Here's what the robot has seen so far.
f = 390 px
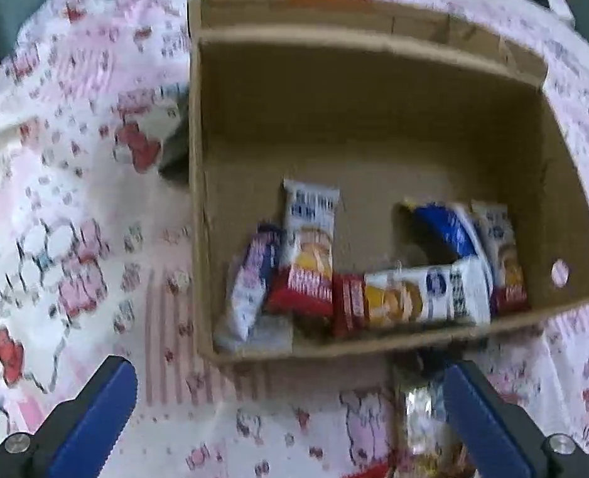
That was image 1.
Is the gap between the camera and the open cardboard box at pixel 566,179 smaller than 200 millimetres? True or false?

false

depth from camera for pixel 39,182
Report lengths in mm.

About 290 millimetres from the camera.

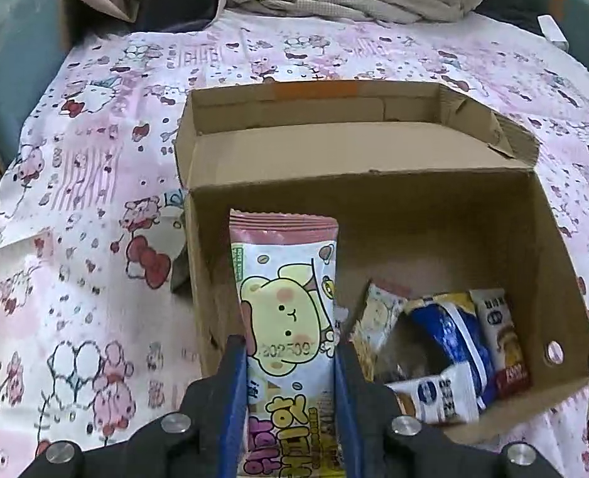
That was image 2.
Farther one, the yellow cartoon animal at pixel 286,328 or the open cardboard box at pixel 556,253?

The more distant is the open cardboard box.

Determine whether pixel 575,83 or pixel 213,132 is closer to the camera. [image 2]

Pixel 213,132 is closer to the camera.

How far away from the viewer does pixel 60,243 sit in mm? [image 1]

Close to 261 millimetres.

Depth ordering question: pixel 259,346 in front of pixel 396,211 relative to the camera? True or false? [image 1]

true

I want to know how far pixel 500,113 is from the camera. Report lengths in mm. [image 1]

The camera is 300 millimetres from pixel 500,113.

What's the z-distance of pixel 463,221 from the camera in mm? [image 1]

Maybe 273 millimetres.

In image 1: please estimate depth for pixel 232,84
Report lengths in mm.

Pixel 232,84 sits about 245 millimetres away.

